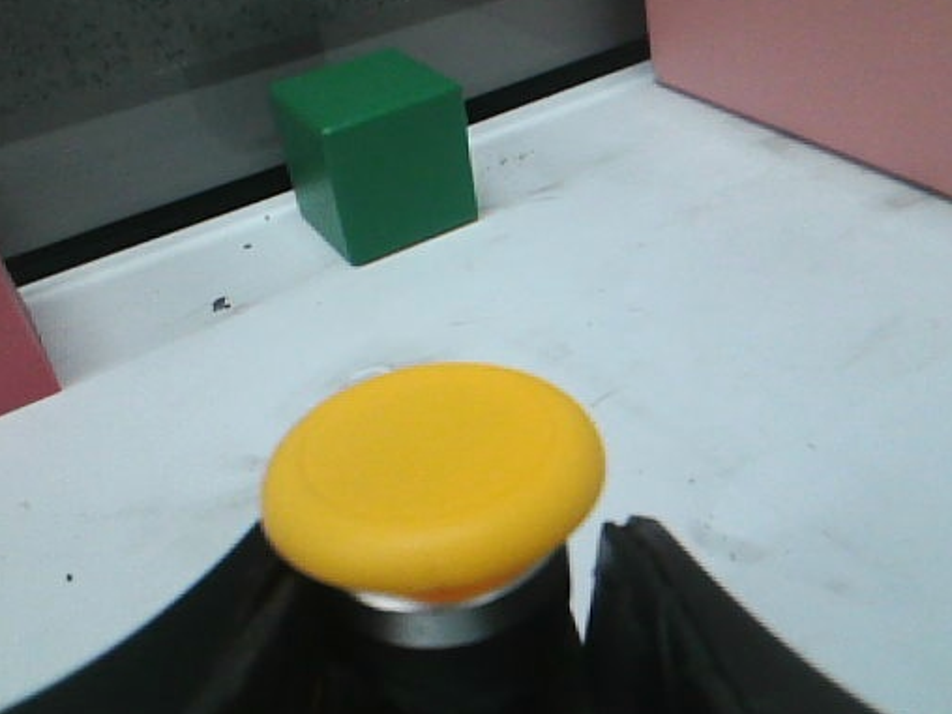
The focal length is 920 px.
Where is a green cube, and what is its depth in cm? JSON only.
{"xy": [371, 126], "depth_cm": 28.1}
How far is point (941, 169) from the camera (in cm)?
28.4
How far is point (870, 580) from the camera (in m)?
0.183
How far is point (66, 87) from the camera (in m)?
0.296
